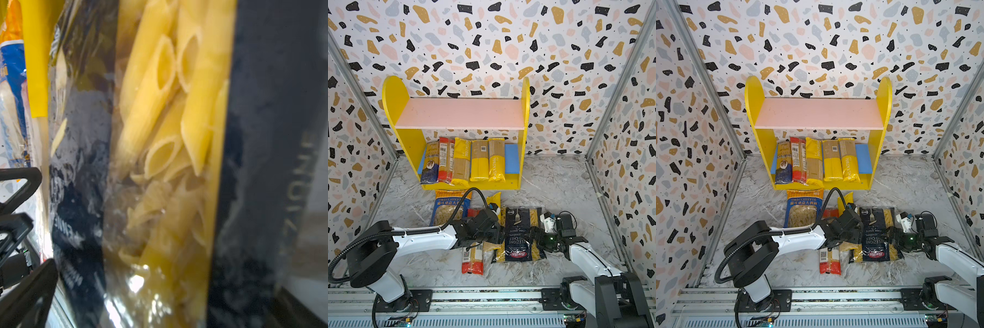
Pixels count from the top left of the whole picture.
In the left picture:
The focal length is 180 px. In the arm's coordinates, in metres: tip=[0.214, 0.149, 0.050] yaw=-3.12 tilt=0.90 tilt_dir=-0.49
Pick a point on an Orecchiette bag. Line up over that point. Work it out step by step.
Orecchiette bag: at (11, 85)
Going straight down, the gripper lands at: (184, 244)
Error right in the image ≈ -0.295 m
Error up in the image ≈ 0.149 m
Image right, in the arm's axes = (cos(yaw), sin(yaw)) = (cos(-3.12), sin(-3.12)) = (-1.000, -0.022)
Image up, in the arm's axes = (-sin(yaw), cos(yaw)) = (0.022, -1.000)
Move = error right × image right + error up × image up = -0.295 × (-1.000, -0.022) + 0.149 × (0.022, -1.000) = (0.298, -0.143) m
Target = tip + move = (0.214, 0.149) + (0.298, -0.143) = (0.512, 0.006) m
Length of the move = √(0.298² + (-0.143)²) = 0.331 m
Lined up to begin with (within 0.02 m)? 0.331 ≥ 0.02, so no
